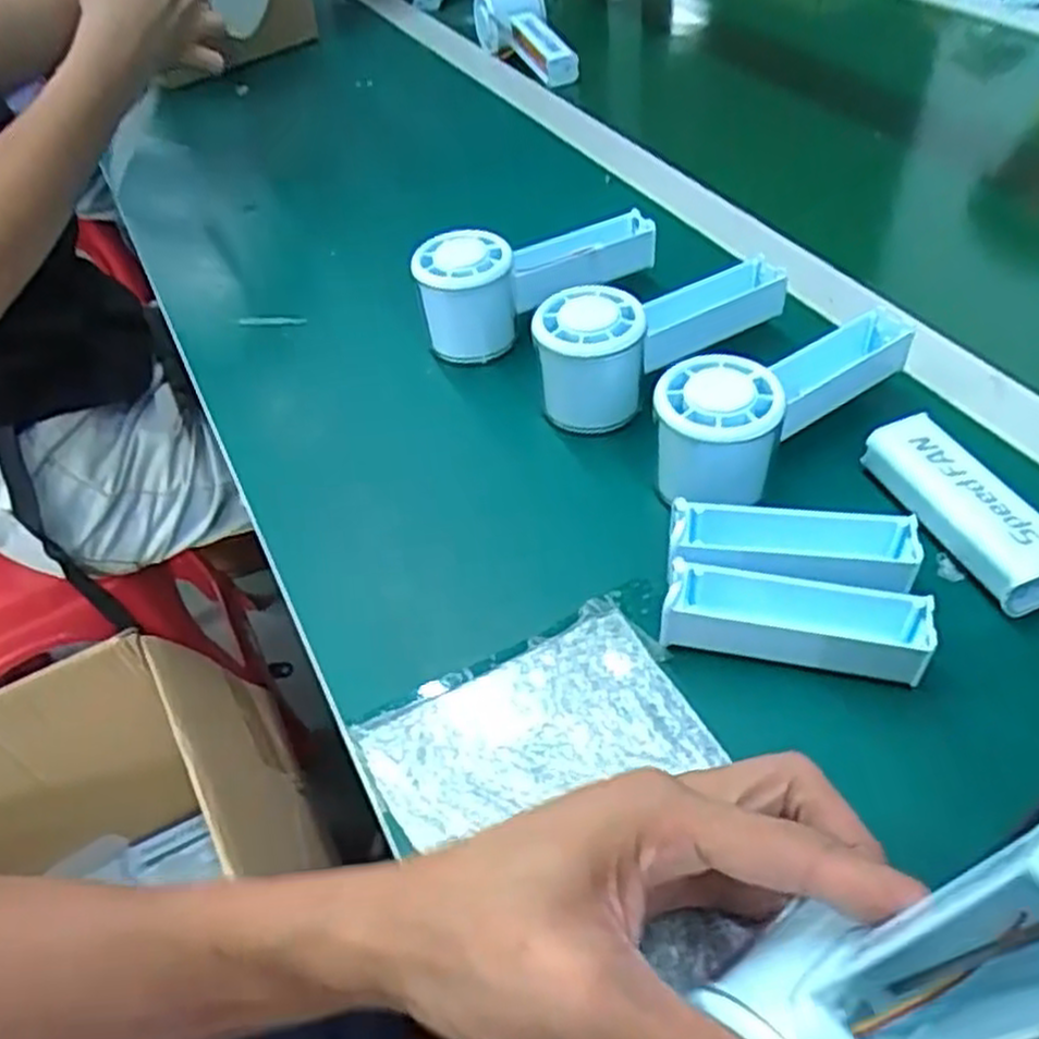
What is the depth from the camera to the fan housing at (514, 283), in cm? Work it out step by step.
Edge pixels: (411, 275), (655, 247)
Real span across the line of sight ≈ 14.9 cm
Span in the image = √((655 − 411)² + (275 − 247)²) = 246 px
Focal length ≈ 840 px
Distance = focal length × real span ÷ span in the image = 840 × 14.9 ÷ 246 = 50.9 cm
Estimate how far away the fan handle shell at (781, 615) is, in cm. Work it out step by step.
Edge pixels: (662, 605), (937, 646)
Real span across the line of sight ≈ 11.3 cm
Span in the image = √((937 − 662)² + (646 − 605)²) = 278 px
Distance = focal length × real span ÷ span in the image = 840 × 11.3 ÷ 278 = 34.1 cm
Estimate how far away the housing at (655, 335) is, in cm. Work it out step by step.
Edge pixels: (532, 343), (784, 304)
Real span across the line of sight ≈ 14.0 cm
Span in the image = √((784 − 532)² + (343 − 304)²) = 255 px
Distance = focal length × real span ÷ span in the image = 840 × 14.0 ÷ 255 = 46.1 cm
